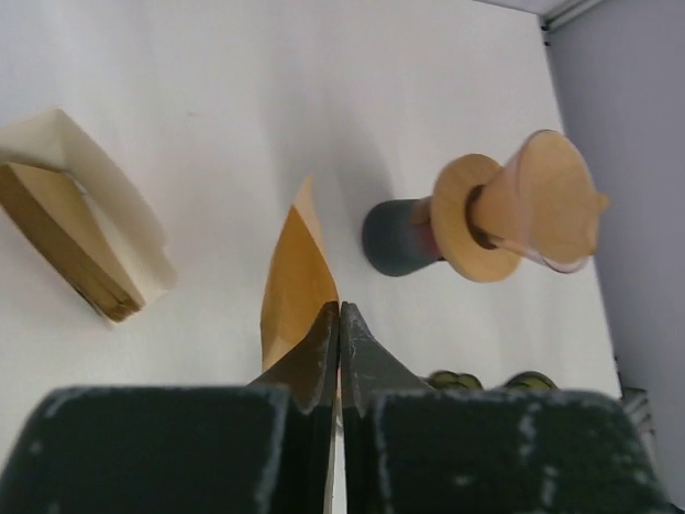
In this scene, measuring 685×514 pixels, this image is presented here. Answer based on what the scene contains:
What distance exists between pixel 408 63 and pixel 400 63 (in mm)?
14

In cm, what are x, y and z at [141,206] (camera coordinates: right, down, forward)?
(-17.3, -4.4, 37.0)

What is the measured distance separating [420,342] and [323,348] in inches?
17.36

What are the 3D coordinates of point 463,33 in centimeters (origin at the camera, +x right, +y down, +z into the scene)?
(18.0, -33.2, 63.5)

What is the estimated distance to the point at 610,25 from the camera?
2.419 feet

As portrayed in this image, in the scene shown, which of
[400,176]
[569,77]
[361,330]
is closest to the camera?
[361,330]

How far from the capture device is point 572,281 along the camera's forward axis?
714 millimetres

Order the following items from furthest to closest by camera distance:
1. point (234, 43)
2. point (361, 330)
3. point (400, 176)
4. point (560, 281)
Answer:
1. point (560, 281)
2. point (400, 176)
3. point (234, 43)
4. point (361, 330)

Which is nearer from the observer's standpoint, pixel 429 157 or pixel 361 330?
pixel 361 330

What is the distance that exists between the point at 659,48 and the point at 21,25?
0.856 metres

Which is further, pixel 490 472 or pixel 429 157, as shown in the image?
pixel 429 157

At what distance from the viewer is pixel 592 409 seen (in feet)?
0.108

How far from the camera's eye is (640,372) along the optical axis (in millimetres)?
804

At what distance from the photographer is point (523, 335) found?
2.065 ft

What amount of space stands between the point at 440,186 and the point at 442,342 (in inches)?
9.44

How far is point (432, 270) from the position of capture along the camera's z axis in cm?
54.5

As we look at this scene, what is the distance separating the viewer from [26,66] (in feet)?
1.102

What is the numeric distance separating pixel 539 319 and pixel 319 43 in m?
0.500

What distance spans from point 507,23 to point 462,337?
52.2cm

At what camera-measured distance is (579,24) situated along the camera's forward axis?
0.776 m

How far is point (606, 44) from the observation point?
747 millimetres

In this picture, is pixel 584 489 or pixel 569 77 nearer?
pixel 584 489

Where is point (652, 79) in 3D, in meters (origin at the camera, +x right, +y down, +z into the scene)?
(0.514, -0.293, 0.703)
